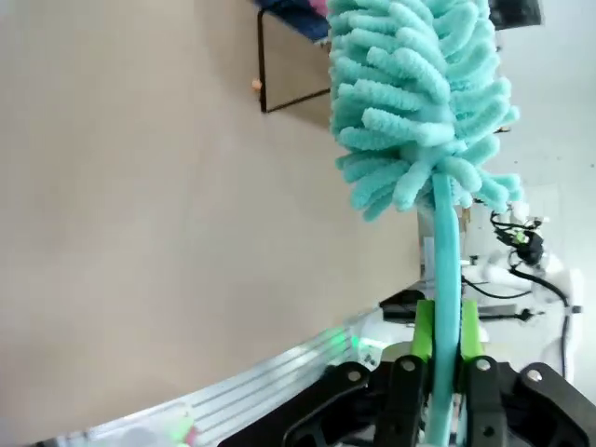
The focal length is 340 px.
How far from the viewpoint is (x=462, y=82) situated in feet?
0.431

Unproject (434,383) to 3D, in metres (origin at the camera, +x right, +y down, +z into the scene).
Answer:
(0.049, 0.056, 0.107)

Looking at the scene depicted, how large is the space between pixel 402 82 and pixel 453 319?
0.323ft

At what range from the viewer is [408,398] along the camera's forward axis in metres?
0.083

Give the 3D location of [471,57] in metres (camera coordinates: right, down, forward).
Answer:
(0.080, -0.079, 0.128)

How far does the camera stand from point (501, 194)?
13.3 cm

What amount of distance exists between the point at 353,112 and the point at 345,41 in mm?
35

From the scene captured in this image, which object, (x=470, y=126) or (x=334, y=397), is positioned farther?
(x=470, y=126)

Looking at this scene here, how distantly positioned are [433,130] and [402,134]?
1.3cm

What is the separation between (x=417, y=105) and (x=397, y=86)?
0.013m

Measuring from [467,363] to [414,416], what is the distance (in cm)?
3.2

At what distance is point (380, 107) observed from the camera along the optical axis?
133mm

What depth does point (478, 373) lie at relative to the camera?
0.284 feet

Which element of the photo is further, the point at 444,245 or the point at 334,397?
the point at 444,245

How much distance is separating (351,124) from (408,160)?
3.0cm

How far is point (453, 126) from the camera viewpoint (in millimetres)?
131

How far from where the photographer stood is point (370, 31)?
13.2 cm

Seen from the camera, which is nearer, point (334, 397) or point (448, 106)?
point (334, 397)

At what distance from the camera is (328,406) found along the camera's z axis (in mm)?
86

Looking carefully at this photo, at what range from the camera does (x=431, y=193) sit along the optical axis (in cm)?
13.6

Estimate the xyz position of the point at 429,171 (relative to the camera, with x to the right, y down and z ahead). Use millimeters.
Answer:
(55, -24, 133)
